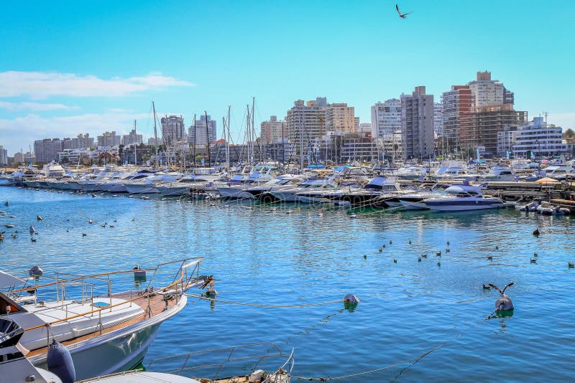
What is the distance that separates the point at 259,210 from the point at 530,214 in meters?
32.7

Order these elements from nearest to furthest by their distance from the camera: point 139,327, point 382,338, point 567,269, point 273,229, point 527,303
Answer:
point 139,327
point 382,338
point 527,303
point 567,269
point 273,229

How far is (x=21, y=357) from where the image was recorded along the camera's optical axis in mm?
12133

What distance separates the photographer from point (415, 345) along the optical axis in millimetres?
21031

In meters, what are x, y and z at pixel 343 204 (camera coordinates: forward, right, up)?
(76.31, 7.59, -1.71)

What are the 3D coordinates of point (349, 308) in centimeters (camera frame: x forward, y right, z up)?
(2594, 288, -541)

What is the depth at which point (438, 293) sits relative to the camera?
28.3m

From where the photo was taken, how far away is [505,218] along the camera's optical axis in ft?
199

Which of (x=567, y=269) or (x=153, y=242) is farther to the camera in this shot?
(x=153, y=242)

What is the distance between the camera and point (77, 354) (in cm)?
1595

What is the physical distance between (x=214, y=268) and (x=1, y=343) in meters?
23.6

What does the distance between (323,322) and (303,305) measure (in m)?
2.45

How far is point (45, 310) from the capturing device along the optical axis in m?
17.5

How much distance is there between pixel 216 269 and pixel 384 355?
17.1 m

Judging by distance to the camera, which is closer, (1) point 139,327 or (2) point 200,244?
(1) point 139,327

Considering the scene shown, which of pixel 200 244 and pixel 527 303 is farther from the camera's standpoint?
pixel 200 244

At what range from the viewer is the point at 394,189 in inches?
3017

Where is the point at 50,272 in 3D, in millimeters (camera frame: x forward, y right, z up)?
(35031, -14808, -5056)

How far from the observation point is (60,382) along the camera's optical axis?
39.6 ft

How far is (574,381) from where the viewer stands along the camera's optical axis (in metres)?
17.9

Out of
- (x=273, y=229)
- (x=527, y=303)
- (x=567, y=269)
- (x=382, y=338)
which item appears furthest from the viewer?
(x=273, y=229)

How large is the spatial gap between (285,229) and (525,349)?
3524 cm

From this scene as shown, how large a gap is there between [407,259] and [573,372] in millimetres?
19331
